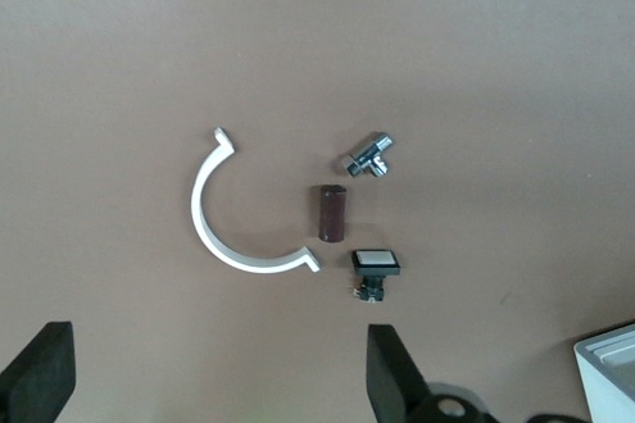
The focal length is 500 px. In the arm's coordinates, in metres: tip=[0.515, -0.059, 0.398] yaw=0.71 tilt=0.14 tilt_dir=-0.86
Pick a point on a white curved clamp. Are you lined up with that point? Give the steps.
White curved clamp: pixel (252, 264)
Where the gripper would land: (241, 139)
Gap right in the image ≈ 0.008 m
Gap up in the image ≈ -0.147 m
Image right, in the arm's axes = (cos(yaw), sin(yaw)) = (cos(0.71), sin(0.71)) = (0.758, 0.652)
Image up, in the arm's axes = (-sin(yaw), cos(yaw)) = (-0.652, 0.758)
Move = gap right × image right + gap up × image up = 0.008 × (0.758, 0.652) + (-0.147) × (-0.652, 0.758) = (0.102, -0.106) m
Target = tip + move = (0.515, -0.059) + (0.102, -0.106) = (0.617, -0.165) m
Distance to move = √(0.102² + (-0.106)²) = 0.147 m
Lined up (within 0.02 m)? 0.147 ≥ 0.02, so no
